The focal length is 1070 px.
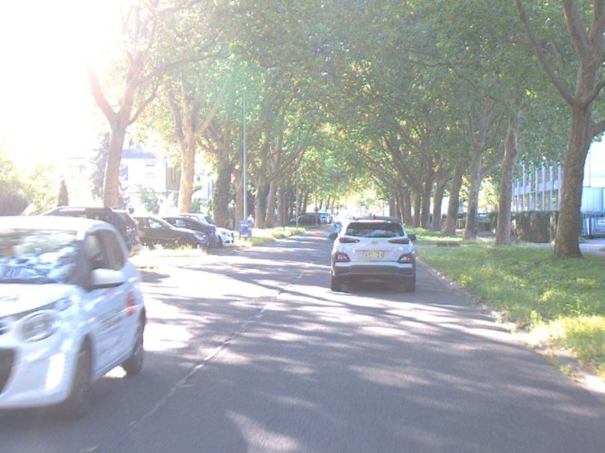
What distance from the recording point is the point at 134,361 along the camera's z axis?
1064 centimetres

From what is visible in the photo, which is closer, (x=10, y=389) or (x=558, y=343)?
(x=10, y=389)

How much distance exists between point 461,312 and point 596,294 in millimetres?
2297

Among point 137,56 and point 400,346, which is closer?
point 400,346

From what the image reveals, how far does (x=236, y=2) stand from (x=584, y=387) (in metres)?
32.9

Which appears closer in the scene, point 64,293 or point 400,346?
point 64,293

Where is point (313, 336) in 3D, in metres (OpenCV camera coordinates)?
(0.15, 1.36, 13.93)

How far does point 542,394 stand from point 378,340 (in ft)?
13.7

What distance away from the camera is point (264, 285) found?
24679 mm

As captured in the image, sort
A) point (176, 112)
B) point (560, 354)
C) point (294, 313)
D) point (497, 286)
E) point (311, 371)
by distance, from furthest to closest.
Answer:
point (176, 112)
point (497, 286)
point (294, 313)
point (560, 354)
point (311, 371)

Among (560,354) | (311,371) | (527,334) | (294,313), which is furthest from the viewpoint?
(294,313)

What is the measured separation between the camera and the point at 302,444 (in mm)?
7353

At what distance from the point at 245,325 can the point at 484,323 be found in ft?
11.6

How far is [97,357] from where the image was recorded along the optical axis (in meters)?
8.66

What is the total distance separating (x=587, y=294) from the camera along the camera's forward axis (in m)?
18.2

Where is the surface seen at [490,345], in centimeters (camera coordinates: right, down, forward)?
(229, 139, 1296)

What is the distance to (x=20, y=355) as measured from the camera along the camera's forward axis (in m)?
8.42

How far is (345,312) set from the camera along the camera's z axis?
56.9ft

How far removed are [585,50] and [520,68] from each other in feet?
32.7

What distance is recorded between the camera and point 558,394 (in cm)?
930

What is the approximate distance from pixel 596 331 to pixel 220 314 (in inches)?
269

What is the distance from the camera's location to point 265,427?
26.1ft

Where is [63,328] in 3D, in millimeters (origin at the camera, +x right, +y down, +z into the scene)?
(-1847, 754, 8505)
